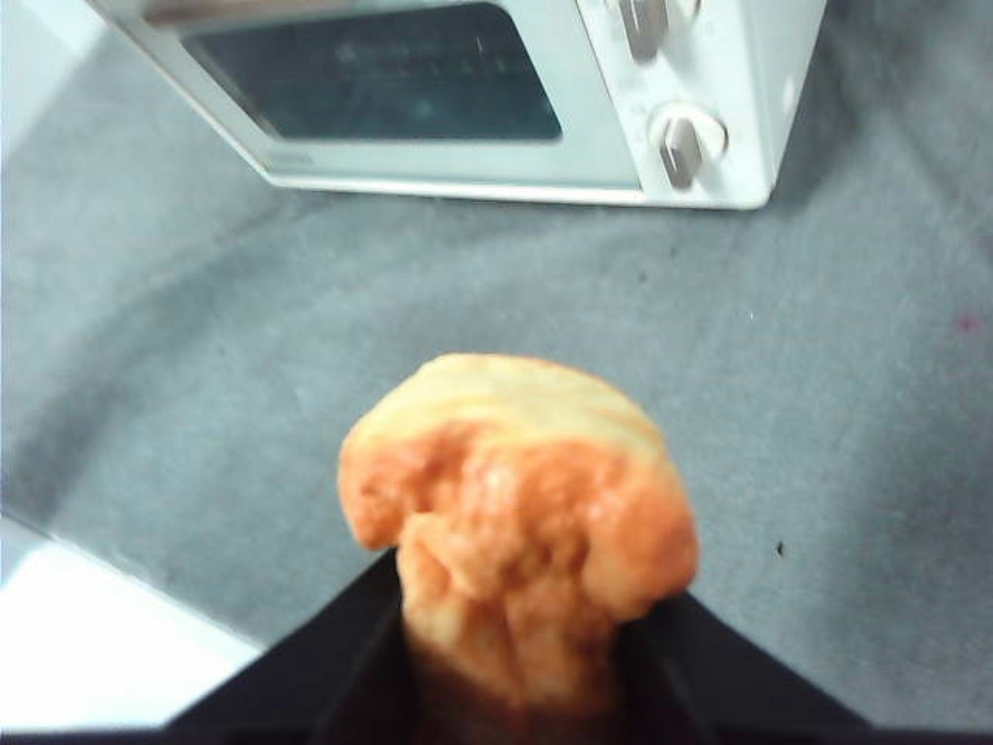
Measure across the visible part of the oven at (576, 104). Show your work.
Physical size ≈ 37.3 cm
Edge pixels: (193, 104), (798, 104)
Size in pixels = 798 - 193 = 605 px
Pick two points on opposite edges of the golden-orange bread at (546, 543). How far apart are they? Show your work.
Physical size ≈ 3.7 cm
Edge pixels: (401, 589), (686, 499)
Size in pixels = √((686 - 401)² + (589 - 499)²) = 299 px
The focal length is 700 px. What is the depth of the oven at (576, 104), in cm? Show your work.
Distance = focal length · physical size / size in pixels = 700 · 37.3 / 605 = 43.2 cm
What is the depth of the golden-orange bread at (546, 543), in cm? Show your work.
Distance = focal length · physical size / size in pixels = 700 · 3.7 / 299 = 8.7 cm
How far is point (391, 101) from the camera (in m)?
0.397
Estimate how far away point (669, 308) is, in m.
0.378
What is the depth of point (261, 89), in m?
0.437
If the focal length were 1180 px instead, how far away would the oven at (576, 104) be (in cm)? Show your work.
Distance = focal length · physical size / size in pixels = 1180 · 37.3 / 605 = 72.8 cm
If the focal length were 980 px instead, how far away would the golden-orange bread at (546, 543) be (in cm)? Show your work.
Distance = focal length · physical size / size in pixels = 980 · 3.7 / 299 = 12.1 cm
